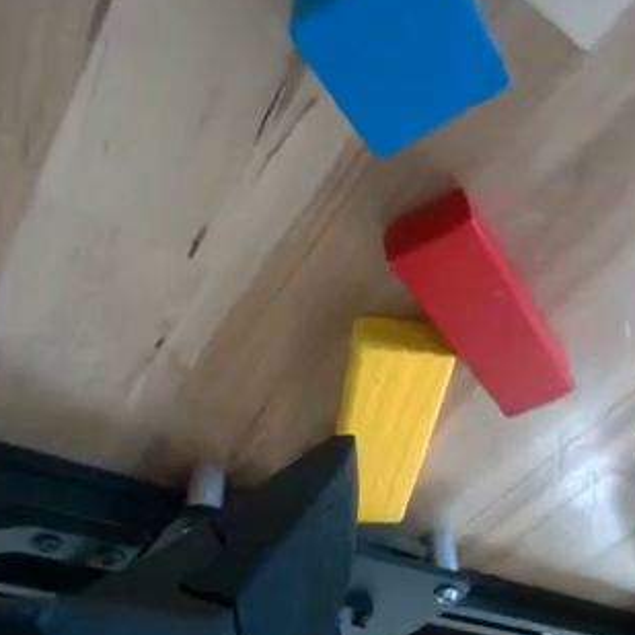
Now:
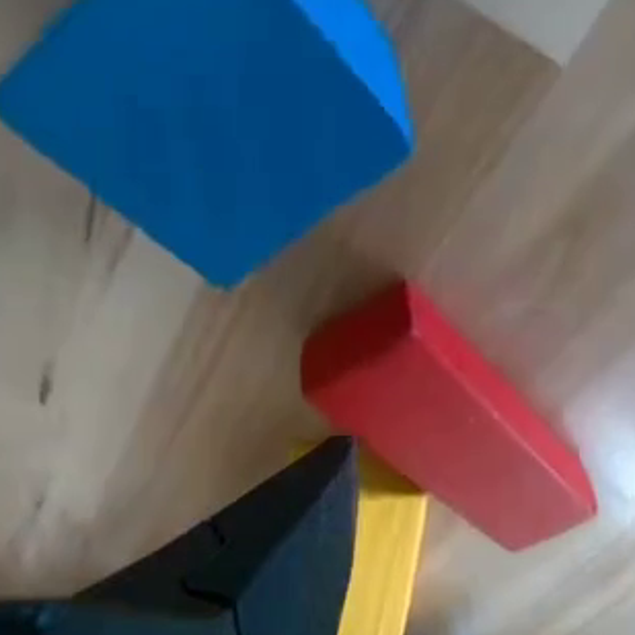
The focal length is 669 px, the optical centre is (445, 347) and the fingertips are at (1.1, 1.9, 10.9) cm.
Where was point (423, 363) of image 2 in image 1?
[473, 245]
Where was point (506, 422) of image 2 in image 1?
[521, 304]
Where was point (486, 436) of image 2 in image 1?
[505, 313]
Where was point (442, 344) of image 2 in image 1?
[487, 234]
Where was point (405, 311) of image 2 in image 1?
[466, 206]
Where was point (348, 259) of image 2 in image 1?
[428, 170]
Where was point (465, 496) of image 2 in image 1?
[482, 362]
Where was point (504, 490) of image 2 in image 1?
[511, 361]
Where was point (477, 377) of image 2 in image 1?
[506, 265]
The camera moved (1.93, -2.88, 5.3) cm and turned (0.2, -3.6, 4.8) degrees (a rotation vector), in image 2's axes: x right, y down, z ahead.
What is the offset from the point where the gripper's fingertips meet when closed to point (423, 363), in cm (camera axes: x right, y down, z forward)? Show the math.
Same point in image 1: (473, 245)
Lens distortion: small
Corrected for the turn = (473, 245) rotated by (-0.2, 3.6, -4.8) degrees = (507, 243)
Parallax in y = 243 - 363 = -120 px
Pixels from centre = 243 - 347 = -104 px
Depth = (focal length × move down - pixels from centre × move ahead) / parallax = (669 × (-2.88) - (-104) × 5.3) / (-120) = (-1926.72 - (-551.2)) / (-120) = -1375.52 / (-120) = 11.5 cm
Right of the camera = (x - centre x) × depth / focal length = (423 - 445) × 11.5 / 669 = -0.4 cm
Down from the camera = (y - centre y) × depth / focal length = (363 - 347) × 11.5 / 669 = 0.3 cm
Offset = (right, down, depth) - fingertips = (-0.4, 0.3, 11.5) - (1.1, 1.9, 10.9) = (-1.5, -1.6, 0.6) cm
If I closed now, would that point be between the fingertips? maybe
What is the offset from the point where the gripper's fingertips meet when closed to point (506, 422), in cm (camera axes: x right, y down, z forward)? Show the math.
Same point in image 1: (521, 304)
Lens distortion: small
Corrected for the turn = (521, 304) rotated by (-0.2, 3.6, -4.8) degrees = (560, 298)
Parallax in y = 298 - 422 = -124 px
Pixels from centre = 298 - 347 = -49 px
Depth = (focal length × move down - pixels from centre × move ahead) / parallax = (669 × (-2.88) - (-49) × 5.3) / (-124) = (-1926.72 - (-259.7)) / (-124) = -1667.02 / (-124) = 13.4 cm
Right of the camera = (x - centre x) × depth / focal length = (506 - 445) × 13.4 / 669 = 1.2 cm
Down from the camera = (y - centre y) × depth / focal length = (422 - 347) × 13.4 / 669 = 1.5 cm
Offset = (right, down, depth) - fingertips = (1.2, 1.5, 13.4) - (1.1, 1.9, 10.9) = (0.1, -0.4, 2.5) cm
If I closed now, would that point be between the fingertips? no
